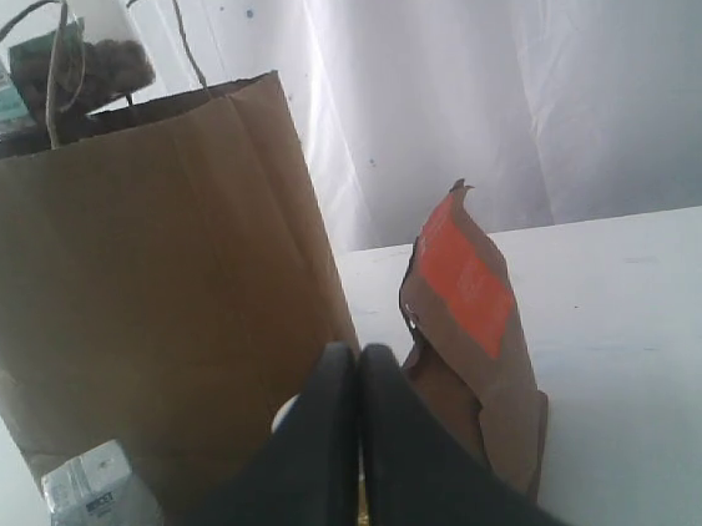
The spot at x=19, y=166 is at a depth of 30.7cm.
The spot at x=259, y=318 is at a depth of 32.7cm.
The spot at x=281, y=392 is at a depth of 33.8cm.
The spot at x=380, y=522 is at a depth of 7.0cm.
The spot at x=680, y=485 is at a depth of 35.2cm.
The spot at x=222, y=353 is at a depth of 34.5cm.
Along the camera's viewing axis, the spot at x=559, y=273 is 60.0cm out.
